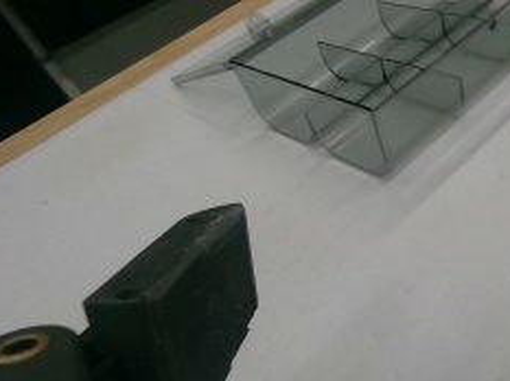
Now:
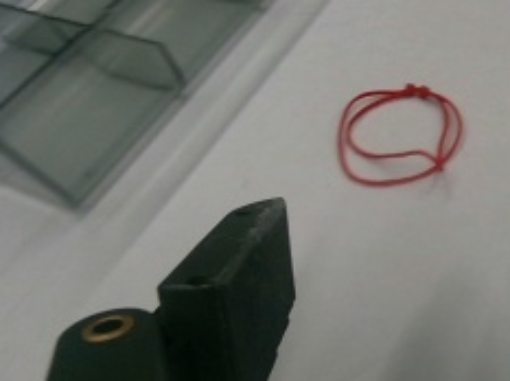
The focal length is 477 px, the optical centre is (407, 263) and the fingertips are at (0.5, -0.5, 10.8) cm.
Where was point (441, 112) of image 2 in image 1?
out of view
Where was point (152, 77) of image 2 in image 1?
[437, 102]
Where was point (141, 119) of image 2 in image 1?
[426, 129]
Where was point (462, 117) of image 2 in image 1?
out of view
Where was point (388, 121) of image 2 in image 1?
out of view
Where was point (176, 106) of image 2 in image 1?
[450, 122]
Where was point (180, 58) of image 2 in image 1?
[466, 89]
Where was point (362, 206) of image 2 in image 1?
out of view
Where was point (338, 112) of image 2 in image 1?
out of view
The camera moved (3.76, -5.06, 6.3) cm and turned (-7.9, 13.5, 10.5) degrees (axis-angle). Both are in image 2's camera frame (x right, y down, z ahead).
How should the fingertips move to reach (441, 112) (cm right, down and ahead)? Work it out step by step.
Match in image 1: out of view, so can't triangulate
Depth by eye ≈ 17.3 cm
Right of the camera = (x − centre x) × depth / focal length = (441 − 407) × 17.3 / 477 = 1.2 cm
Down from the camera = (y − centre y) × depth / focal length = (112 − 263) × 17.3 / 477 = -5.5 cm
Offset = (right, down, depth) − fingertips = (1.2, -5.5, 17.3) − (0.5, -0.5, 10.8) = (0.7, -5.0, 6.5) cm
Between the fingers? no
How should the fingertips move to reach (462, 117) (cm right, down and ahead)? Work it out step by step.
Match in image 1: out of view, so can't triangulate
Depth by eye ≈ 17.1 cm
Right of the camera = (x − centre x) × depth / focal length = (462 − 407) × 17.1 / 477 = 2.0 cm
Down from the camera = (y − centre y) × depth / focal length = (117 − 263) × 17.1 / 477 = -5.2 cm
Offset = (right, down, depth) − fingertips = (2.0, -5.2, 17.1) − (0.5, -0.5, 10.8) = (1.5, -4.7, 6.3) cm
Between the fingers? no
